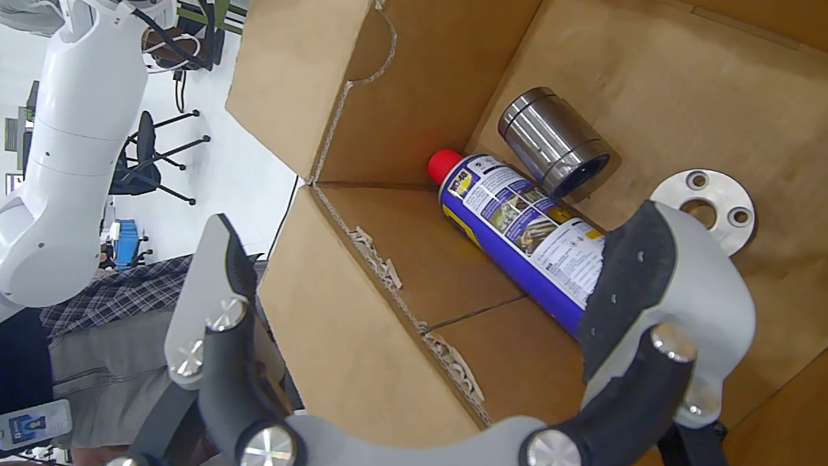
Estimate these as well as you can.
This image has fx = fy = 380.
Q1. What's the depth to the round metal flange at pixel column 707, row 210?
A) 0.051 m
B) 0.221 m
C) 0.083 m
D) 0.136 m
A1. B) 0.221 m

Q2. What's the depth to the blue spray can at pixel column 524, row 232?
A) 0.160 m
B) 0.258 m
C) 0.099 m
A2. B) 0.258 m

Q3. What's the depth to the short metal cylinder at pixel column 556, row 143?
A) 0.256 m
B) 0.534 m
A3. A) 0.256 m

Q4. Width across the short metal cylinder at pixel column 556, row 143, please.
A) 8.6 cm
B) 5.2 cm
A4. B) 5.2 cm

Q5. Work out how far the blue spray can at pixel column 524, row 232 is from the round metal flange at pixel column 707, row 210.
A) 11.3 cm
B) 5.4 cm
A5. A) 11.3 cm

